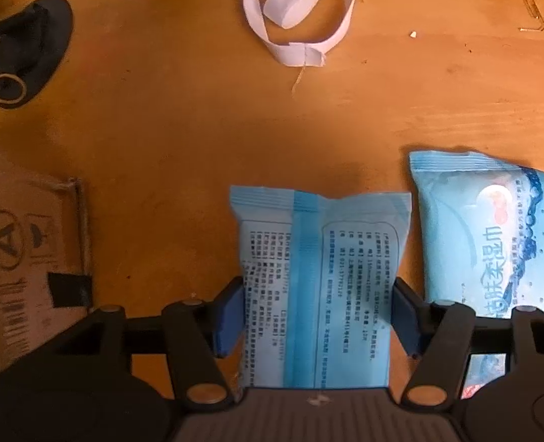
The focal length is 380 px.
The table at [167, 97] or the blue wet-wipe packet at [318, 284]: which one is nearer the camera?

The blue wet-wipe packet

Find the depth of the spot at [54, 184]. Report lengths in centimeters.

~17.3 centimeters

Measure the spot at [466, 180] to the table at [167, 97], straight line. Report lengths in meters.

~0.164 meters

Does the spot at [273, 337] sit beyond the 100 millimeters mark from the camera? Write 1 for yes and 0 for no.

1

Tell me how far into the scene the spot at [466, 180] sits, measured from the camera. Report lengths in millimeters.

~161 millimeters

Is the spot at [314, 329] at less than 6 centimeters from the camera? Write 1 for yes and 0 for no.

0

